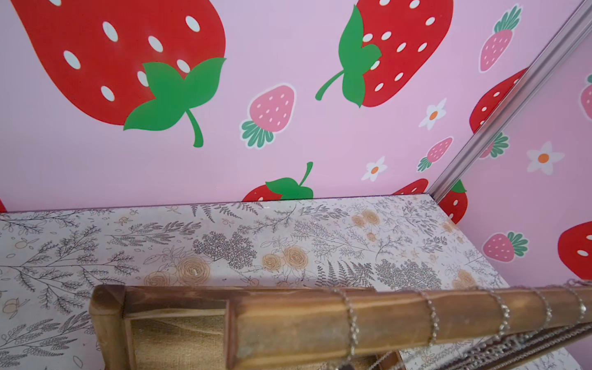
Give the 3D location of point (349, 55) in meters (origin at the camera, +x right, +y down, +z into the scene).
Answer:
(0.073, -0.161, 0.389)

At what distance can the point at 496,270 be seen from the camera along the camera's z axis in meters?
0.616

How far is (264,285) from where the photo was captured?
353 millimetres

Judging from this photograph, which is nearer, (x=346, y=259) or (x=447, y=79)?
(x=346, y=259)

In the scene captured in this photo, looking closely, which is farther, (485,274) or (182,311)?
(485,274)

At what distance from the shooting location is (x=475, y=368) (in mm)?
205

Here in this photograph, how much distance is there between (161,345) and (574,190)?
0.724 m

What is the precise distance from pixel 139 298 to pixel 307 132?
1.104 ft

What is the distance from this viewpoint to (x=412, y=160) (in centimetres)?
60.8

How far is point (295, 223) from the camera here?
0.454 m

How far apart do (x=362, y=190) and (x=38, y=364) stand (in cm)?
54.2

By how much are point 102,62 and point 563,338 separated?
1.405ft

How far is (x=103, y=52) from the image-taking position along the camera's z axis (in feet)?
0.933

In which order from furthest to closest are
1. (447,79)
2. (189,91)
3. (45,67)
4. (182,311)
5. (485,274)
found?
(485,274), (447,79), (189,91), (45,67), (182,311)

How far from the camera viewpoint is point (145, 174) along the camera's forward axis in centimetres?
37.4

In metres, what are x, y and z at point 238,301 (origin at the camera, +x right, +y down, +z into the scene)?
(-0.014, 0.027, 0.065)

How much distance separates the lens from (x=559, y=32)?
521 mm
